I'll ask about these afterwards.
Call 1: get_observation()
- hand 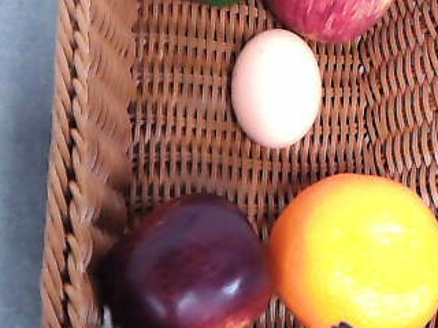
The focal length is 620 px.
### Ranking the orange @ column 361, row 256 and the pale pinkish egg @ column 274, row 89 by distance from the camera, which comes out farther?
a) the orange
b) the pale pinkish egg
b

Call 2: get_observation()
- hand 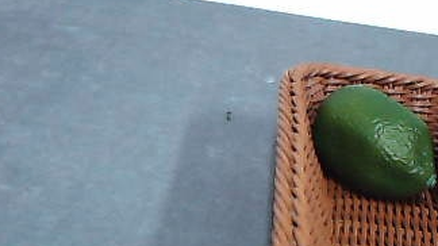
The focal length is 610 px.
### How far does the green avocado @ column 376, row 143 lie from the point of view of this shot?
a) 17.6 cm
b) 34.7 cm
b

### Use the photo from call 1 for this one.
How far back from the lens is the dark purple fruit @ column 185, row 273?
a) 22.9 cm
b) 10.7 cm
a

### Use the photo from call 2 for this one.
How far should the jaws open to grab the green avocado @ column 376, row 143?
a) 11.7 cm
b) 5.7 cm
b

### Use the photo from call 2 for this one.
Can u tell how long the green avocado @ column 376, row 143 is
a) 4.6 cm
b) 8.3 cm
b

